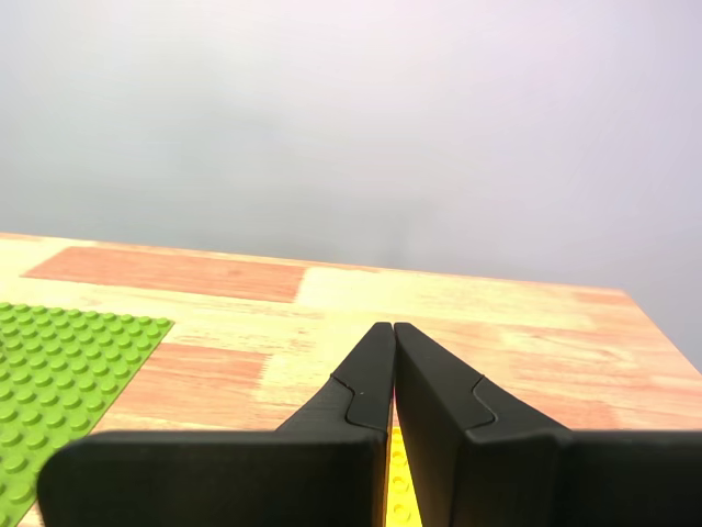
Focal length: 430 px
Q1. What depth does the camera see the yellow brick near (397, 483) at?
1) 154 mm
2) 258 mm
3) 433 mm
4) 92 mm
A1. 2) 258 mm

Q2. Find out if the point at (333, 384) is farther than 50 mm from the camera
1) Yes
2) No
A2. 1) Yes

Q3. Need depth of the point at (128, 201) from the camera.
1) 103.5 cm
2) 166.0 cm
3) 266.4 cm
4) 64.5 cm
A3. 1) 103.5 cm

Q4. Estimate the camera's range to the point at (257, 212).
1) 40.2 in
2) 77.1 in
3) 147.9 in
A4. 1) 40.2 in

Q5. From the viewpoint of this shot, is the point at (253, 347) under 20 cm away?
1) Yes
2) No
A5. 2) No

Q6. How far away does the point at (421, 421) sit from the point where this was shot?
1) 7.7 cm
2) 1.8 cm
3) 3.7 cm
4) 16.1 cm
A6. 1) 7.7 cm

